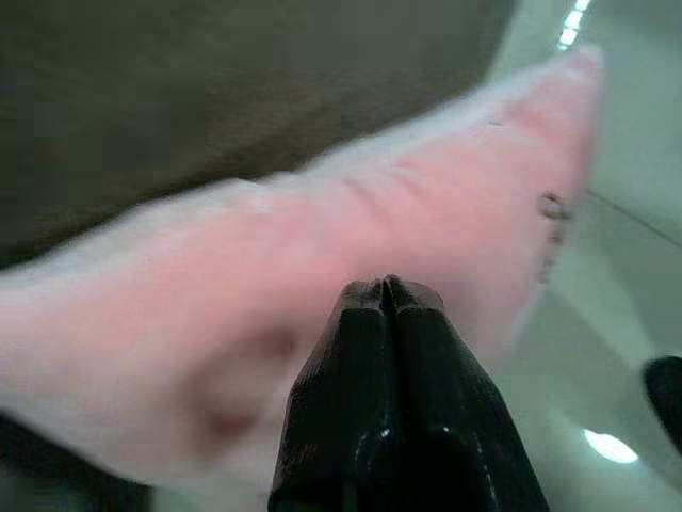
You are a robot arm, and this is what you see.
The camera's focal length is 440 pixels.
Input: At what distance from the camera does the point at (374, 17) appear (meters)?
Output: Looks like 0.184 meters.
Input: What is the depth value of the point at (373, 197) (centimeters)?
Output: Roughly 16.6 centimeters.
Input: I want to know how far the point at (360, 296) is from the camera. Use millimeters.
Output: The depth is 89 millimeters.
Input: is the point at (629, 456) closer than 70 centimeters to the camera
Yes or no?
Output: yes
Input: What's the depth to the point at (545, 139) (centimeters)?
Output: The camera is 20.0 centimeters from the point at (545, 139).
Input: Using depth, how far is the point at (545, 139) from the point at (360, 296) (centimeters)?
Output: It comes to 15.5 centimeters.
